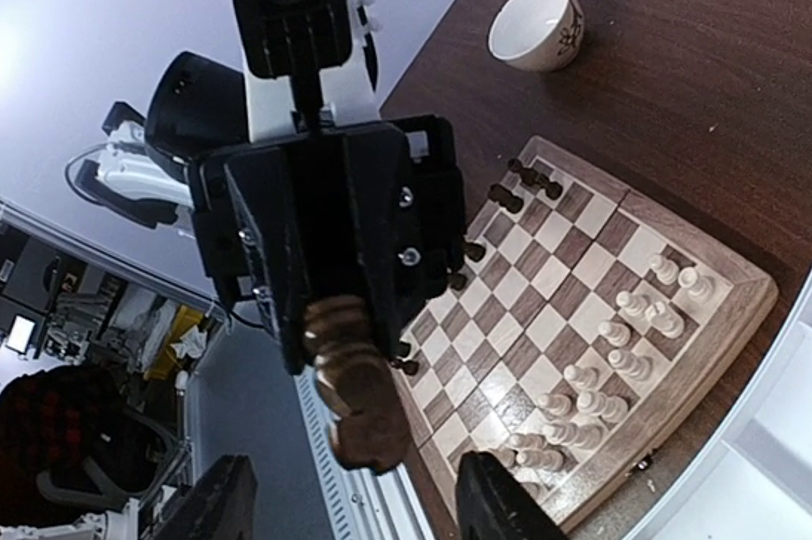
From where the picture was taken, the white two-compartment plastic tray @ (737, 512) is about 197 millimeters away.
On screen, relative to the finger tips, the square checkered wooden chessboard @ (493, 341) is higher.
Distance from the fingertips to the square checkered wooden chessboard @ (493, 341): 342 millimeters.
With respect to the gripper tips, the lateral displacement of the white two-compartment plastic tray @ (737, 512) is 227 millimeters to the right.
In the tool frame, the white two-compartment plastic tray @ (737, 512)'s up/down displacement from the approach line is 154 millimeters down.
